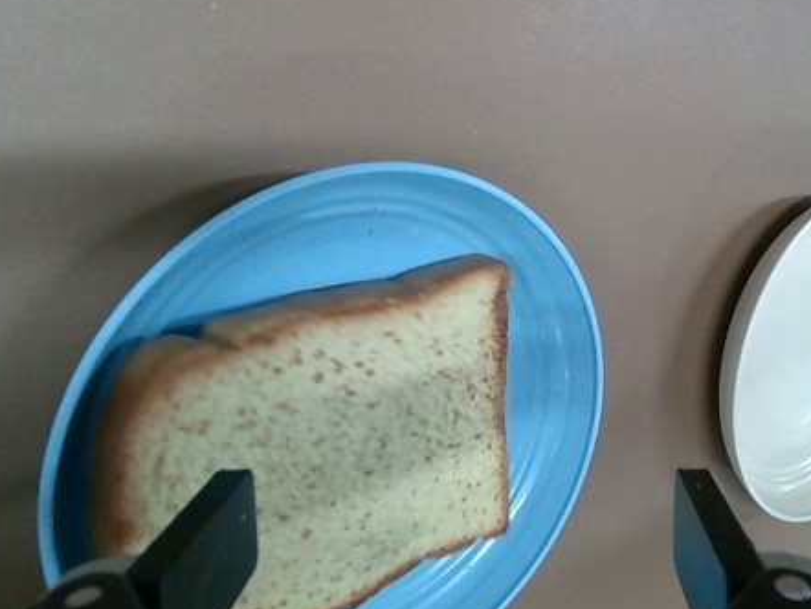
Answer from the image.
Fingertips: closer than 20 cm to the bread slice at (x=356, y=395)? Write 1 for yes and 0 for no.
1
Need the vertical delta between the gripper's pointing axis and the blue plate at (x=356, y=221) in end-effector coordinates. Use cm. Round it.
5 cm up
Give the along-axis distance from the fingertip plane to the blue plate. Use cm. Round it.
9 cm
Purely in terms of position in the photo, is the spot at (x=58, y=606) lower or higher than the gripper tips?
lower
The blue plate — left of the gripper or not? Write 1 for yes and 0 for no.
1
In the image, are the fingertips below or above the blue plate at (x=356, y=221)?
below
